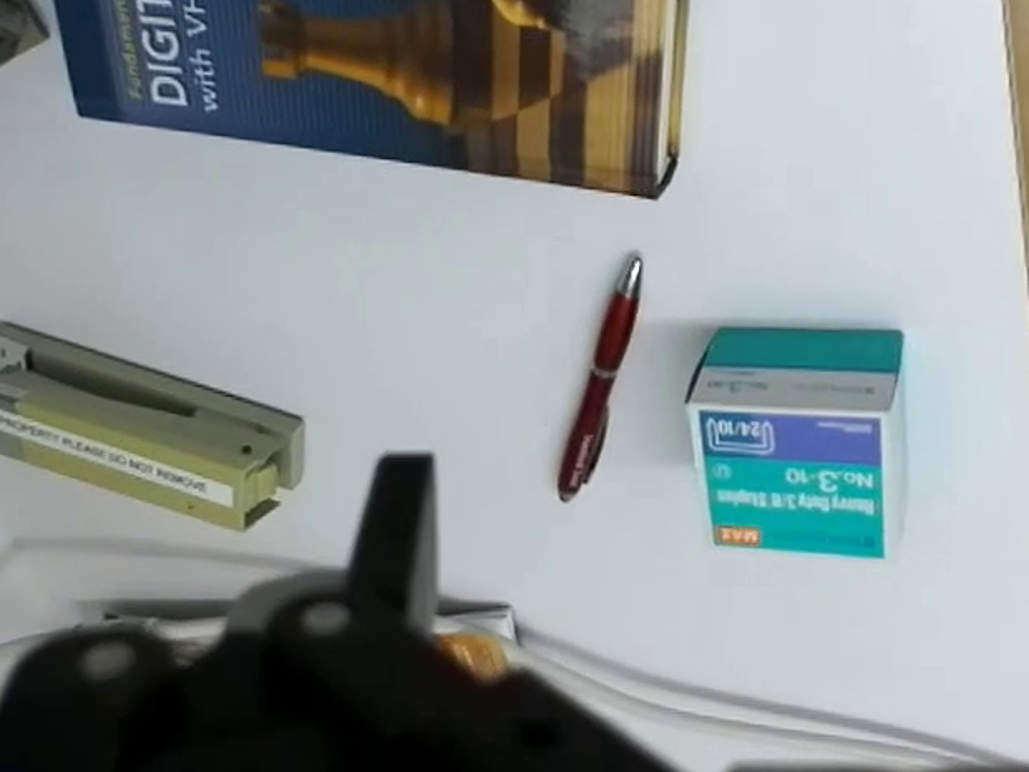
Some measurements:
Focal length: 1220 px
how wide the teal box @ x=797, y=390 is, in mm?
76 mm
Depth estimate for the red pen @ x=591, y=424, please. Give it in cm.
54.4 cm
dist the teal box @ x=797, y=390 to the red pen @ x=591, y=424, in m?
0.116 m
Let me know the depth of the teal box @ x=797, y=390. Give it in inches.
17.9 in
